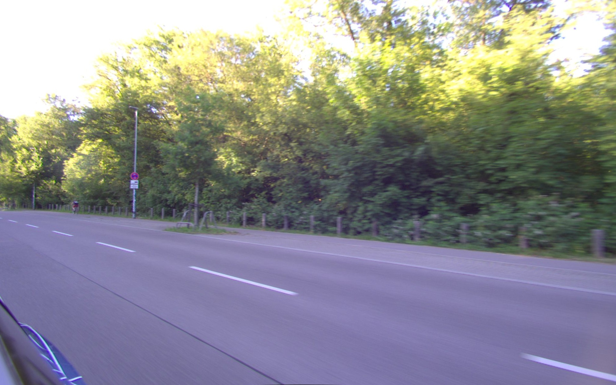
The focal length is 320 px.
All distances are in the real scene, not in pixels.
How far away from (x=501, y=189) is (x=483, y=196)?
26.3 inches

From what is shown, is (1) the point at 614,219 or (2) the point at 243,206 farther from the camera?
(2) the point at 243,206

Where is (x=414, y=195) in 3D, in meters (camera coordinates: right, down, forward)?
(4.46, 0.16, 12.79)

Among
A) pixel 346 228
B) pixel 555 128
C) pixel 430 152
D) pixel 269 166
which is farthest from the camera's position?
pixel 269 166

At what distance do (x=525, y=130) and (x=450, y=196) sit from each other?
3.04 metres

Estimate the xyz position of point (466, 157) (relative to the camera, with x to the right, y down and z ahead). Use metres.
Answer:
(6.18, -1.27, 12.10)

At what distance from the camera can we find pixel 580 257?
8216 mm

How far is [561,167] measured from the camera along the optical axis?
1034cm

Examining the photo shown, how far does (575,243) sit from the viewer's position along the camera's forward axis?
8.53 m

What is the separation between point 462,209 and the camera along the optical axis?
1177 centimetres

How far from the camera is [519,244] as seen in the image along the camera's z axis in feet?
30.5

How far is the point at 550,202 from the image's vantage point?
31.1 feet

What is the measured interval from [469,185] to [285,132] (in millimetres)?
9538

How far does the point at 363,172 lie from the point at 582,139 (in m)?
6.90

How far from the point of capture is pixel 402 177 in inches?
463

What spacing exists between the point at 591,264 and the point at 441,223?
407 cm

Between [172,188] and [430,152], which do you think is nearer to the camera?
[430,152]

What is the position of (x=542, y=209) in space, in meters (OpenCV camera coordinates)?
(6.78, 0.49, 9.09)

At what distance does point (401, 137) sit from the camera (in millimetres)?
13380

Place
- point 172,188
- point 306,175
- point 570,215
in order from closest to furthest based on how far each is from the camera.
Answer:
1. point 570,215
2. point 306,175
3. point 172,188

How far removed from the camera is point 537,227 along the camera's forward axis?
895 centimetres

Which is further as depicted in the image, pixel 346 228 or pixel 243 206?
pixel 243 206

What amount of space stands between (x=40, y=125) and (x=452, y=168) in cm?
5691
